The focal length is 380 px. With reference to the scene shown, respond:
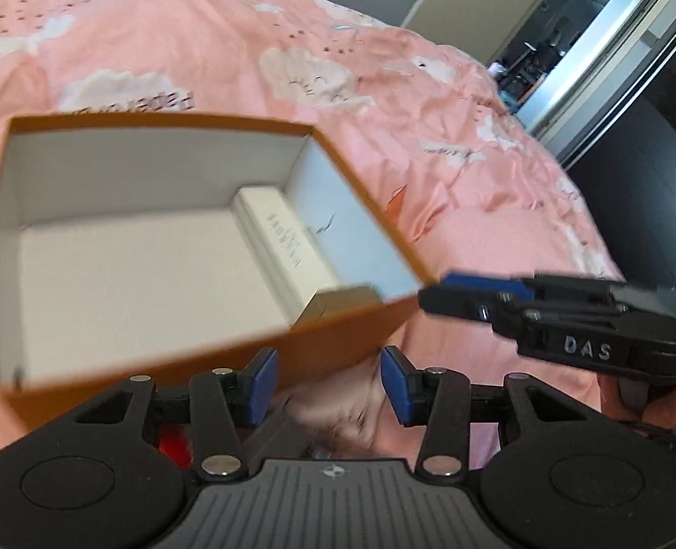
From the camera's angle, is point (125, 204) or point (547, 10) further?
point (547, 10)

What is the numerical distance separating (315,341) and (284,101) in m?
0.389

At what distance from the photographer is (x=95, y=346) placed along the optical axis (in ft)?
0.766

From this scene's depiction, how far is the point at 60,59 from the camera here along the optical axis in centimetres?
30.1

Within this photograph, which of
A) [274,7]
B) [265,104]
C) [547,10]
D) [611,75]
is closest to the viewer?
[265,104]

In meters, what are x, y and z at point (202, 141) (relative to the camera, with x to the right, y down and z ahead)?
(-0.119, -0.116, 0.302)

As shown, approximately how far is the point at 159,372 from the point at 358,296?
0.175m

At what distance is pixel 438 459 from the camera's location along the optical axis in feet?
0.207

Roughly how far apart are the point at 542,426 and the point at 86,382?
0.506ft

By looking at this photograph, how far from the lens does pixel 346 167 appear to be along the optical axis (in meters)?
0.337

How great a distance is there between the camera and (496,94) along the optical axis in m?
1.027

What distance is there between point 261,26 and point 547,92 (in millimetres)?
3257

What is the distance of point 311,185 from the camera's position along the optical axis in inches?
14.86

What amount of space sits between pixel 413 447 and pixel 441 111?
70.8 cm

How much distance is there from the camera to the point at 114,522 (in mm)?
41

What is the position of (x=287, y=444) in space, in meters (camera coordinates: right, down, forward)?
(-0.030, 0.102, 0.209)

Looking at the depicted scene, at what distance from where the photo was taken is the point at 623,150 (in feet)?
4.829

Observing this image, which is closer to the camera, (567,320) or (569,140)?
(567,320)

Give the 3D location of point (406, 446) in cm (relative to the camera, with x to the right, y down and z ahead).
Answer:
(6.1, 15.3, 30.9)

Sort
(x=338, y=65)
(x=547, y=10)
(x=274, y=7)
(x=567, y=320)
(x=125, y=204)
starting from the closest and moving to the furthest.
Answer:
(x=567, y=320) → (x=125, y=204) → (x=338, y=65) → (x=274, y=7) → (x=547, y=10)

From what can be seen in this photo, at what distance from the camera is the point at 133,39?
348 millimetres

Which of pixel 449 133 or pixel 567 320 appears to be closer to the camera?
pixel 567 320

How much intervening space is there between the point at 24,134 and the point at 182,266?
7.21 inches
